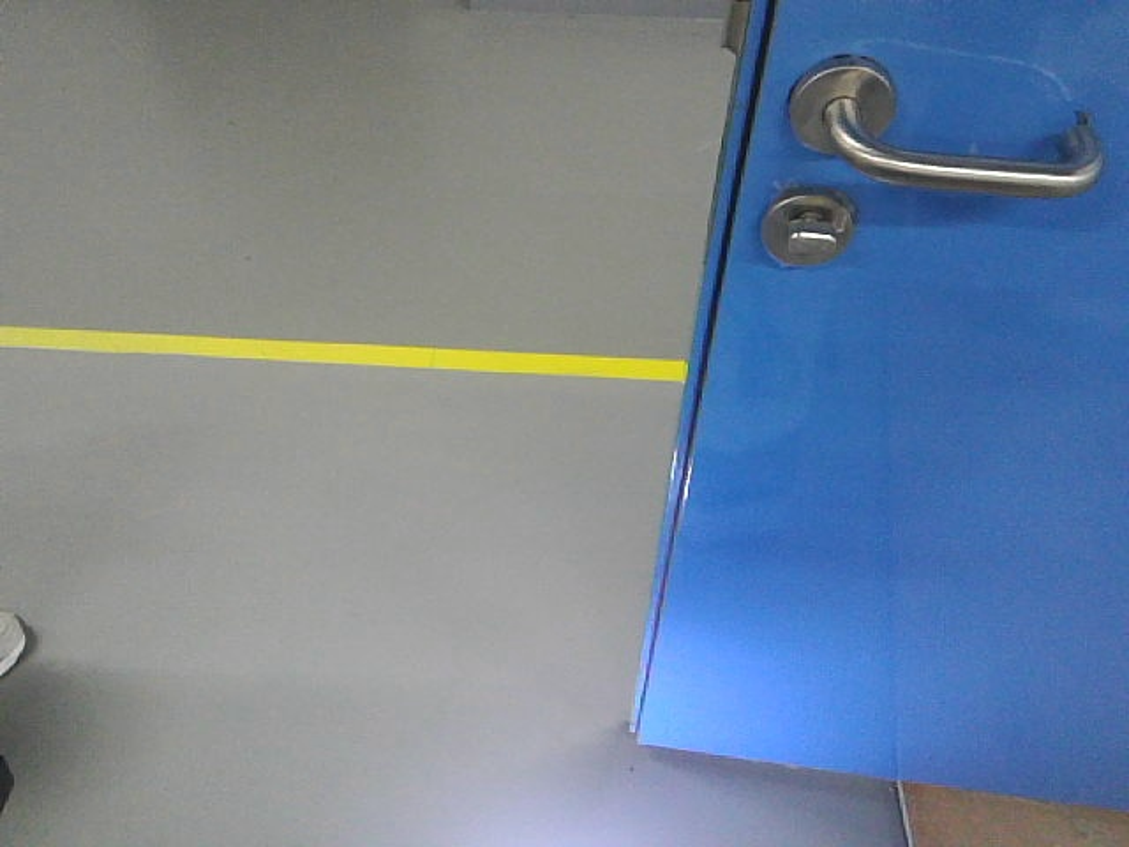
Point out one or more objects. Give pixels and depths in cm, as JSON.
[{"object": "white shoe", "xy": [13, 636], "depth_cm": 132.2}]
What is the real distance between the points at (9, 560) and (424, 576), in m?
0.709
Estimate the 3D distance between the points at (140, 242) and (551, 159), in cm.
100.3
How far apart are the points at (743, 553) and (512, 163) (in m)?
1.578
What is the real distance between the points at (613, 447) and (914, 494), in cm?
92.2
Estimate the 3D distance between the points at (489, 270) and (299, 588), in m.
0.826
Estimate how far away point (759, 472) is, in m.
0.717
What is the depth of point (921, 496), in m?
0.718
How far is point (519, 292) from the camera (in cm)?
187.5
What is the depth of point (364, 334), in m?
1.803
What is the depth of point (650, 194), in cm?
208.4
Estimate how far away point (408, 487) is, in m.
1.549
